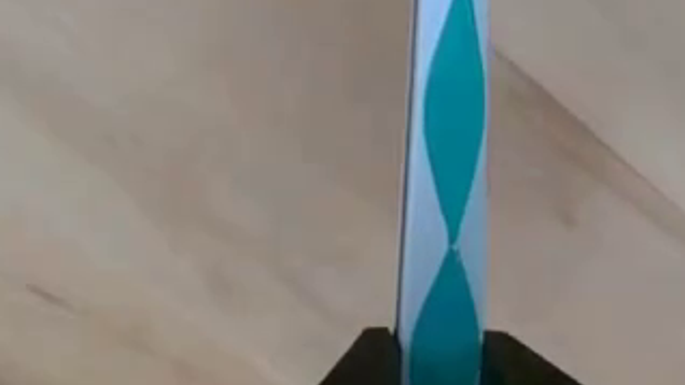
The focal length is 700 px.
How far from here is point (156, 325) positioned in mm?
164

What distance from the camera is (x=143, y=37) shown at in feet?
0.484

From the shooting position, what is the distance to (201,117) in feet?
0.496

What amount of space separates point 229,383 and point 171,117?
2.55 inches

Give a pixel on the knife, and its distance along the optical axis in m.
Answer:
(440,241), 0.094 m

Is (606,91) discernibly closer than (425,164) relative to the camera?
No

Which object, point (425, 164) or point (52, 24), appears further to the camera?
point (52, 24)

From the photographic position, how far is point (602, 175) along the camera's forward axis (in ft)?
0.496

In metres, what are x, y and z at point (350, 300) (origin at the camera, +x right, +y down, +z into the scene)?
(0.002, 0.025, 0.161)

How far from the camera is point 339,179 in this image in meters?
0.154

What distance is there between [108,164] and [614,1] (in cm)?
11.2

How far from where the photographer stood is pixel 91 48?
14.9 centimetres

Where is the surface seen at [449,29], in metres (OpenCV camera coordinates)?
(0.014, -0.021, 0.092)

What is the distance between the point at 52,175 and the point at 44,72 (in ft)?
0.072

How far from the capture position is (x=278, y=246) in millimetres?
158

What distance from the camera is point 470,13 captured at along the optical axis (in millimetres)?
92

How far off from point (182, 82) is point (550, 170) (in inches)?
3.19

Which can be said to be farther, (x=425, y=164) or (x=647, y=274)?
(x=647, y=274)
